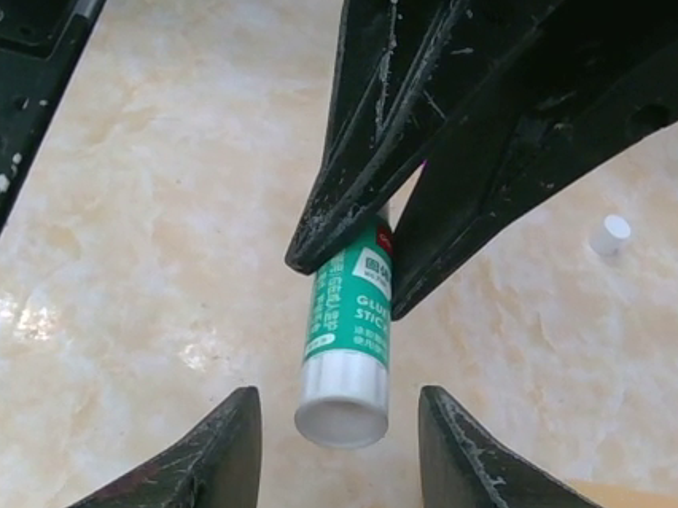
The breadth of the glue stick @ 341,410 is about 17 millimetres.
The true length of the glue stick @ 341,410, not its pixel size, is 47 millimetres.
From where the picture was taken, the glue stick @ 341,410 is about 138 millimetres away.
